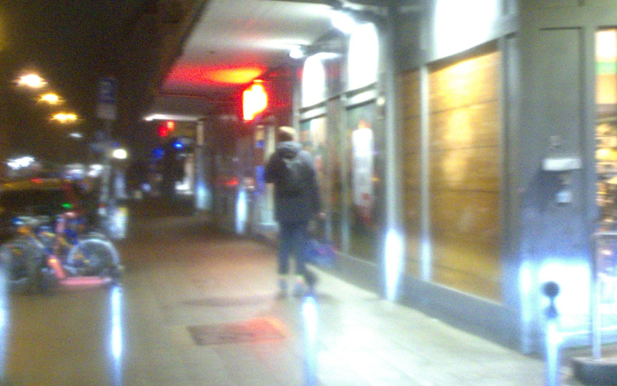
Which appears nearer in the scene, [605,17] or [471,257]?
[605,17]

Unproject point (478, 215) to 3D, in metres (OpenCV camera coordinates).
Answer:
(1.50, 0.20, 10.63)

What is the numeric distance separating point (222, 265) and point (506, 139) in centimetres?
1075

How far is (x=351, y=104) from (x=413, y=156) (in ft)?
10.6

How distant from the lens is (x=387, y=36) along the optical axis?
13.6 metres

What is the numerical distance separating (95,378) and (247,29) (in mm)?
8380

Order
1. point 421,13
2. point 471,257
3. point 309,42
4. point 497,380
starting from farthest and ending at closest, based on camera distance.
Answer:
1. point 309,42
2. point 421,13
3. point 471,257
4. point 497,380

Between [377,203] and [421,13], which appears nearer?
[421,13]

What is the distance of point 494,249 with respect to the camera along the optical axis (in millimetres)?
10133

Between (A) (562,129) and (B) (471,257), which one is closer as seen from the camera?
(A) (562,129)

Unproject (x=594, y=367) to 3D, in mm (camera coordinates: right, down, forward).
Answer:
(2069, 1250, 8751)

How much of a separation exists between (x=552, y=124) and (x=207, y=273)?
10.3 m

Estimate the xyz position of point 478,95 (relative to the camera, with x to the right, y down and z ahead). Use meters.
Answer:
(1.48, -0.84, 10.53)

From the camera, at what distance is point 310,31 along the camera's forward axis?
54.6 feet

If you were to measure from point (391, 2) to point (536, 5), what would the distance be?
4.27m

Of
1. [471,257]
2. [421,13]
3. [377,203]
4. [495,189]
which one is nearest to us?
[495,189]

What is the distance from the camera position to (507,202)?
9757 millimetres

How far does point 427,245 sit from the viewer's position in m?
12.2

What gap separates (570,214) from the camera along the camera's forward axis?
9.06 m

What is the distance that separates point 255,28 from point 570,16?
8179 mm

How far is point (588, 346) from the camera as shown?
9.00m

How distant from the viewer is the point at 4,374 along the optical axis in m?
9.39

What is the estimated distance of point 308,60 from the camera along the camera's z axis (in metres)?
20.4
